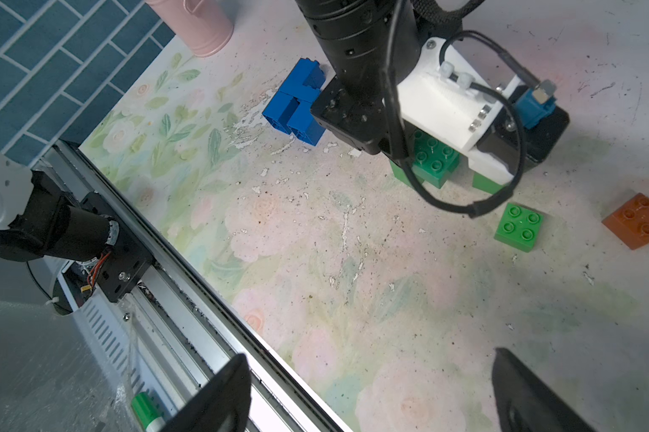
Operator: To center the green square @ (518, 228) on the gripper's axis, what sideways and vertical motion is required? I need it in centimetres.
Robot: right by 13.9 and down by 5.1
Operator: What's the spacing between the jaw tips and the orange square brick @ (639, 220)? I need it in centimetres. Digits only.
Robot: 26.9
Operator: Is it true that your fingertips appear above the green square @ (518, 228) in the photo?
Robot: no
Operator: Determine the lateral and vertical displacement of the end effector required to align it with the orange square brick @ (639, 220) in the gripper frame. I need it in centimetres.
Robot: right by 22.6 and down by 3.1
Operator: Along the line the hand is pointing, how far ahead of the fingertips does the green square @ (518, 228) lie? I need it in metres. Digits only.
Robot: 0.160
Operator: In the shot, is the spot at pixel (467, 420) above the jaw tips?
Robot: no
